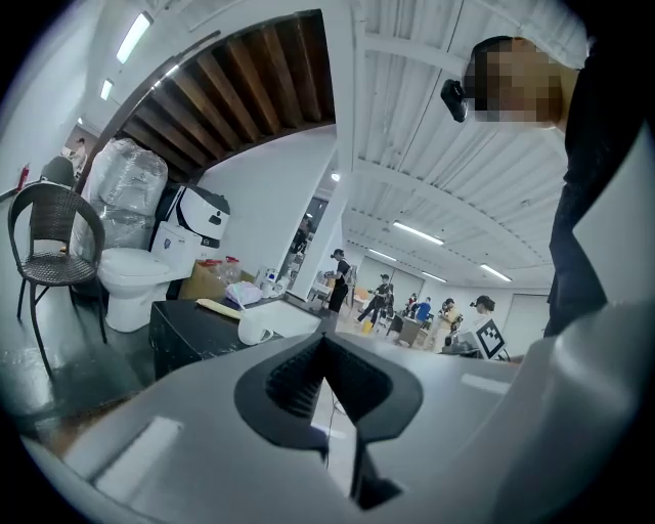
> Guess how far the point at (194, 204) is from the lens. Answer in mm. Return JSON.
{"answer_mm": 1097}
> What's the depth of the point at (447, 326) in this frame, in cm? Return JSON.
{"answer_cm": 295.3}
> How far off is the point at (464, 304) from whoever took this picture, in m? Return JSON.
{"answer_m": 4.158}
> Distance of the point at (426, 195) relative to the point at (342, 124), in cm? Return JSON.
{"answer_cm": 154.5}
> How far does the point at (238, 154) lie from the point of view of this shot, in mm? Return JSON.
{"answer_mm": 1612}
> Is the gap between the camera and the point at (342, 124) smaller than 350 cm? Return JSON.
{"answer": true}
